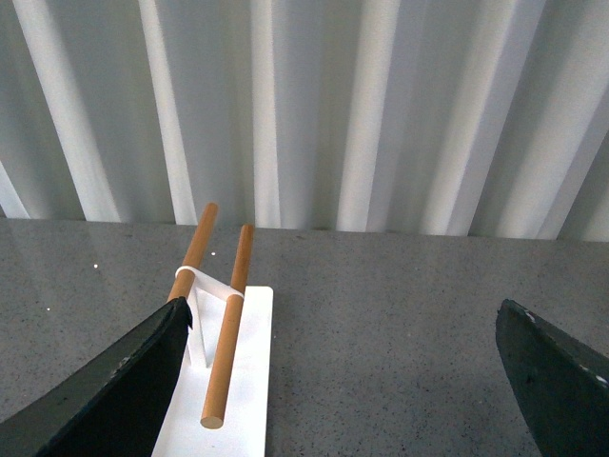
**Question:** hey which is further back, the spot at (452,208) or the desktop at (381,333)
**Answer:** I'd go with the spot at (452,208).

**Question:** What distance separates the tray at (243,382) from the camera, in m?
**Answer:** 0.394 m, roughly.

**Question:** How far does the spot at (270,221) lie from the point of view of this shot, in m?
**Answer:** 0.668 m from the camera.

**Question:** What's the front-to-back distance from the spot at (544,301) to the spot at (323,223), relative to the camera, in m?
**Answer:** 0.169 m.

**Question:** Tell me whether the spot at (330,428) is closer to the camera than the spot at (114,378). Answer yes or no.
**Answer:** no

